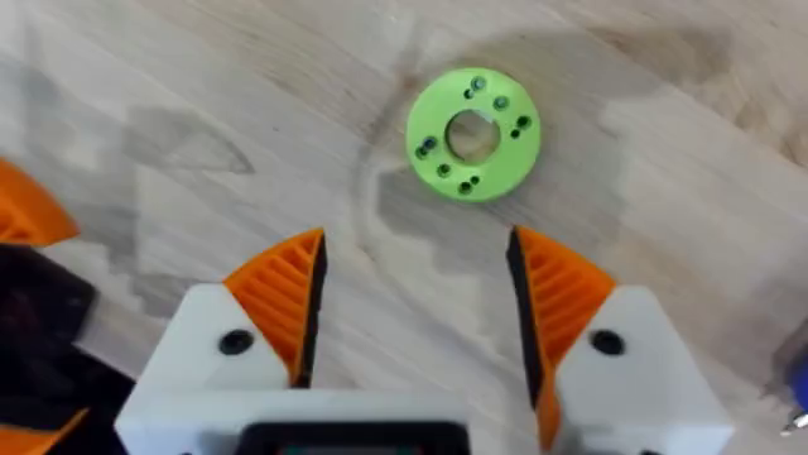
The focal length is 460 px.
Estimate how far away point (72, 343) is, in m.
0.423
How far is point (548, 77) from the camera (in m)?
0.308
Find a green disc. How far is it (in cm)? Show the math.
Position in the image: (472, 89)
Opposite edges: (473, 68), (473, 201)
Size in pixels = 201 − 68 = 133 px
True size ≈ 8.7 cm
Distance from the camera = focal length × true size / size in pixels = 460 × 8.7 / 133 = 30.1 cm
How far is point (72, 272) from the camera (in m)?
0.408
